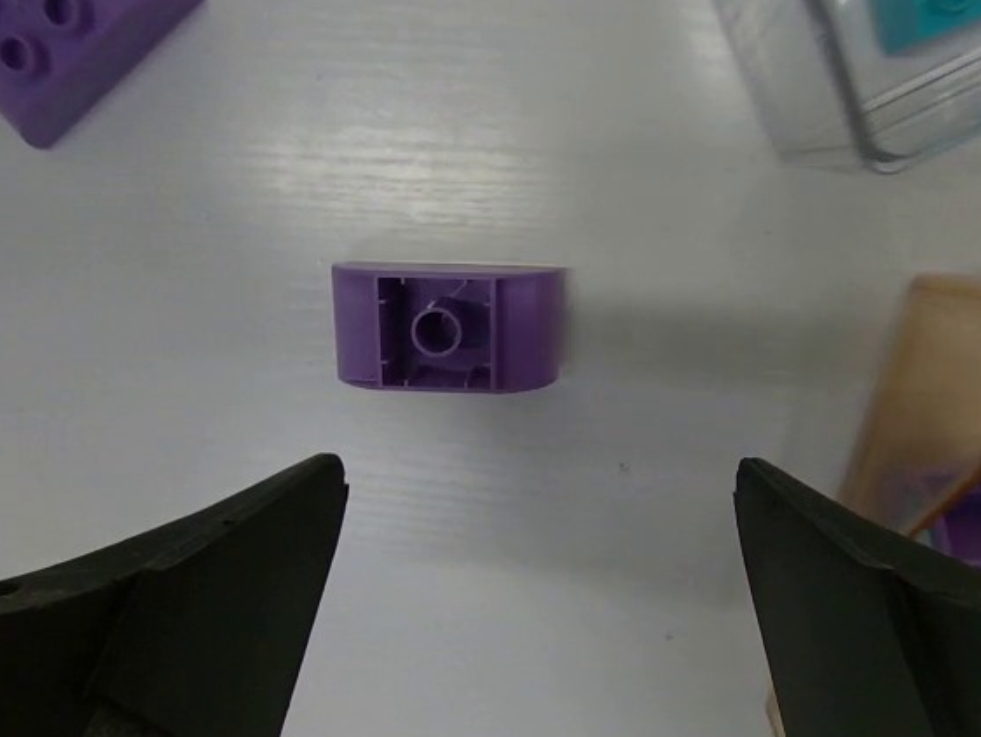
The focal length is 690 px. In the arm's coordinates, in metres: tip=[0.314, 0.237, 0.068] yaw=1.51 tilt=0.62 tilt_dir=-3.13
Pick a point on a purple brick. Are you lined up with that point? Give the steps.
Purple brick: pixel (418, 327)
Going straight down, the gripper lands at: (555, 400)
Error right in the picture ~ -0.033 m
Error up in the picture ~ 0.026 m
Picture right, in the arm's axes = (cos(yaw), sin(yaw)) = (cos(1.51), sin(1.51)) = (0.061, 0.998)
Picture up, in the arm's axes = (-sin(yaw), cos(yaw)) = (-0.998, 0.061)
Move = error right * picture right + error up * picture up = -0.033 * (0.061, 0.998) + 0.026 * (-0.998, 0.061) = (-0.028, -0.031) m
Target = tip + move = (0.314, 0.237) + (-0.028, -0.031) = (0.286, 0.206) m
Distance to move = sqrt((-0.028)**2 + (-0.031)**2) = 0.042 m
Lined up (within 0.02 m)? 0.042 >= 0.02, so no
